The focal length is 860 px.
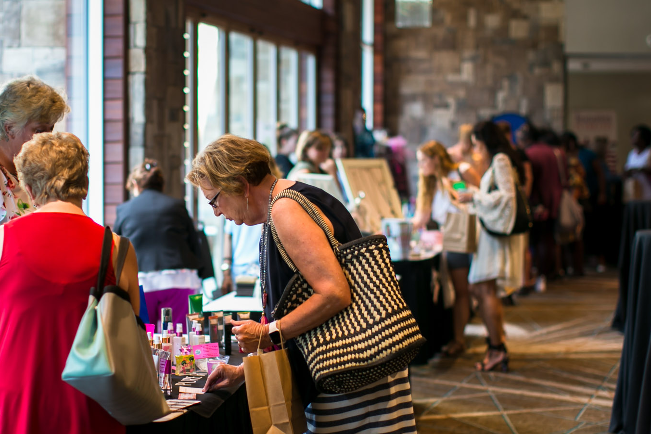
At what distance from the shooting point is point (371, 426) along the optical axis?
2280mm

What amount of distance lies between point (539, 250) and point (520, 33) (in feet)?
15.0

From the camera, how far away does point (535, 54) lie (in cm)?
1332

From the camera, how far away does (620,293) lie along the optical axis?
6999mm

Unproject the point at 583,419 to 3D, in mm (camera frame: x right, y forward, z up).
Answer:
(1442, 4841, -1131)

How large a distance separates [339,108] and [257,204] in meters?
8.61

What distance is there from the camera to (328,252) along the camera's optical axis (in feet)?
7.00

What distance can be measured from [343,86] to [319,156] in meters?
4.75

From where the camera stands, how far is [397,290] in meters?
2.23

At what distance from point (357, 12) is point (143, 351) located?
33.2 ft

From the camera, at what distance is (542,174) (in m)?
9.84

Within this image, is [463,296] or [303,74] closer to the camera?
[463,296]

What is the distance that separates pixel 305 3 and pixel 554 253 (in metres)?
4.14

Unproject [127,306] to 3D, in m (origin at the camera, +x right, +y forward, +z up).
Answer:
(-0.45, 1.91, -0.20)

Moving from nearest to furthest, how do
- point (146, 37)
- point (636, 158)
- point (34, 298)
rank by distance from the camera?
point (34, 298)
point (146, 37)
point (636, 158)

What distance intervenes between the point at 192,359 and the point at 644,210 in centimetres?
565

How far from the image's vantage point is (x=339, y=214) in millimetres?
2274

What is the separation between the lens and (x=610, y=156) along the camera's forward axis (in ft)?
48.4

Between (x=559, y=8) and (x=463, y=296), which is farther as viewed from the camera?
(x=559, y=8)

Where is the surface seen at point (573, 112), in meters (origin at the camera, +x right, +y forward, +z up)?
(4.33, 15.26, 1.81)

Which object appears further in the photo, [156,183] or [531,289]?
[531,289]

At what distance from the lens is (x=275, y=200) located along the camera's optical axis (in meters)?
2.19

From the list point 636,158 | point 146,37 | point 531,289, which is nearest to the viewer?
point 146,37
